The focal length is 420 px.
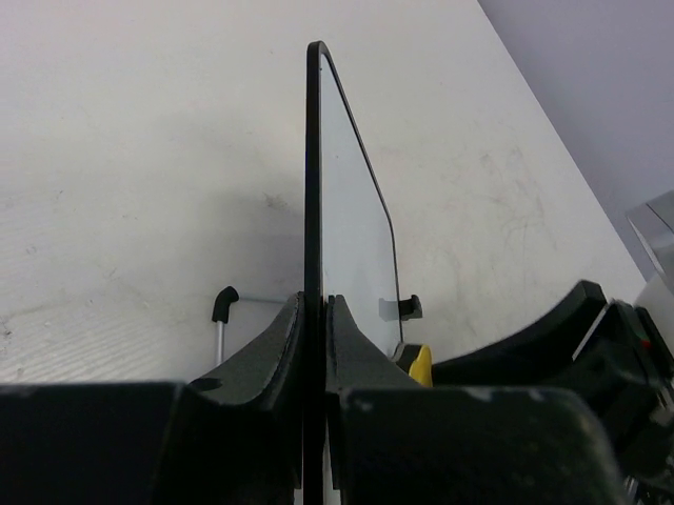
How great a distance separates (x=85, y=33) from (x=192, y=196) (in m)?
0.14

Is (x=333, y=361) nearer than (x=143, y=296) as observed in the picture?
Yes

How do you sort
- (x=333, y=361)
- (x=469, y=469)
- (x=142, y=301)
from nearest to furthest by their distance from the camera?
(x=469, y=469), (x=333, y=361), (x=142, y=301)

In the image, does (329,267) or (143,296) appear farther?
(143,296)

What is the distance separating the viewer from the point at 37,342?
0.22 metres

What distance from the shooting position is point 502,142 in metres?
0.60

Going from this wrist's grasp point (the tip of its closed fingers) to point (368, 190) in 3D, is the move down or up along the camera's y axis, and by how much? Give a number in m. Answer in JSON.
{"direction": "up", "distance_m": 0.061}

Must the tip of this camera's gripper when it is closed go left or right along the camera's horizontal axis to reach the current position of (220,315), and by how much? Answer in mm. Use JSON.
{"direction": "left", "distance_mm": 72}

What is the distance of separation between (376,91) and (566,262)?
0.36 metres

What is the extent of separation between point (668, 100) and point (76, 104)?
80.7cm

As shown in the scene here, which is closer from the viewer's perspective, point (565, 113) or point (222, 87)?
point (222, 87)

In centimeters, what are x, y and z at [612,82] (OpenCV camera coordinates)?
(46.8, -29.5, 69.0)

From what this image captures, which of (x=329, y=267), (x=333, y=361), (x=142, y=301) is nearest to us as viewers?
(x=333, y=361)

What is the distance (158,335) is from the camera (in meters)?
0.26

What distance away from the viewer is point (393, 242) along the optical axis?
0.39 meters

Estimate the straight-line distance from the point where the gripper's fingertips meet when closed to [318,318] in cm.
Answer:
2.4

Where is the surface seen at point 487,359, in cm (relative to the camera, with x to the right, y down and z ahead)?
(9.1, 6.1, 24.7)

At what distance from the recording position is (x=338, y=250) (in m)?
0.17

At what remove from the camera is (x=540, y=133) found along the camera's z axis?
69.1 centimetres

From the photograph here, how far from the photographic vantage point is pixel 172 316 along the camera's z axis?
264 mm

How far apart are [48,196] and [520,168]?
1.890ft

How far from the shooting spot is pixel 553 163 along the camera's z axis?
67.4cm

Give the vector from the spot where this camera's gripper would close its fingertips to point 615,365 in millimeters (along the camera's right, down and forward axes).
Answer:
(123, 29, 23)

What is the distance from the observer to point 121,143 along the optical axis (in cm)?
28.7

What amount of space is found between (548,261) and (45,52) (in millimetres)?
574

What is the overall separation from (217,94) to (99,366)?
0.23 m

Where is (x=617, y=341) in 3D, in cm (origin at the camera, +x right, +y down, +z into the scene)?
(13.7, 4.1, 19.8)
